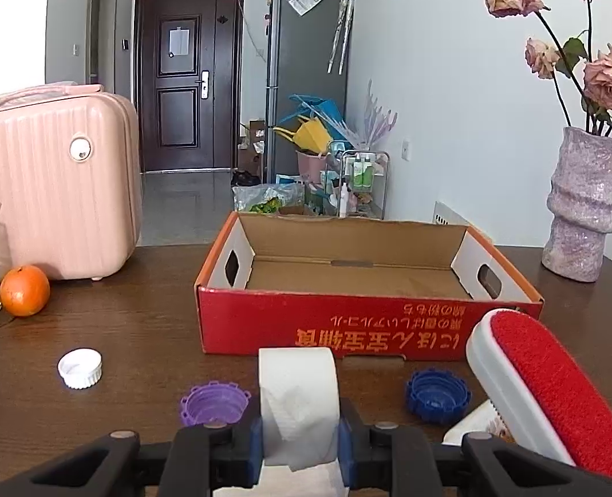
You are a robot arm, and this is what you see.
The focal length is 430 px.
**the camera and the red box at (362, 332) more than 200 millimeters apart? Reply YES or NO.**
YES.

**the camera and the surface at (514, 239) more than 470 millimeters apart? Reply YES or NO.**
YES.

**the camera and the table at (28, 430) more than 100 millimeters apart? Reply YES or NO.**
YES.

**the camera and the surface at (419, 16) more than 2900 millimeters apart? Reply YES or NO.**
NO.

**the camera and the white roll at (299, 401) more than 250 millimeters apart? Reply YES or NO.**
NO.

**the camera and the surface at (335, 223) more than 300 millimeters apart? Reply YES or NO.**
YES.

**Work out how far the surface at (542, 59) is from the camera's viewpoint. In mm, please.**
550 millimeters or so.

